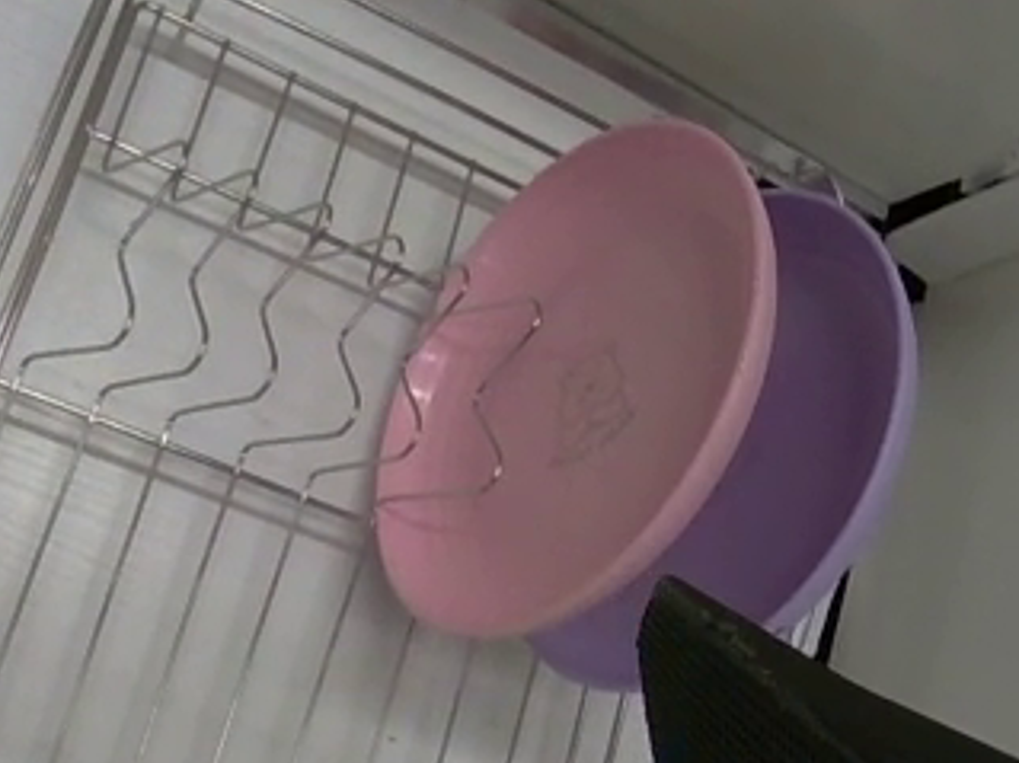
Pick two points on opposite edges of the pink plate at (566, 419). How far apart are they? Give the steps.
Physical span: about 18.9 cm
Edges: (462, 634), (702, 133)
Span in pixels = sqrt((702 - 462)^2 + (634 - 133)^2) = 556 px
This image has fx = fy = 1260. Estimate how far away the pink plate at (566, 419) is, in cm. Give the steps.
Distance from the camera = focal length * physical span / span in pixels = 1260 * 18.9 / 556 = 42.8 cm
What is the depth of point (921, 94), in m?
0.591
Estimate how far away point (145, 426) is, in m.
0.509
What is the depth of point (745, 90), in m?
0.632
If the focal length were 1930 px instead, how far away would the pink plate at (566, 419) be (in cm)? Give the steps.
Distance from the camera = focal length * physical span / span in pixels = 1930 * 18.9 / 556 = 65.6 cm
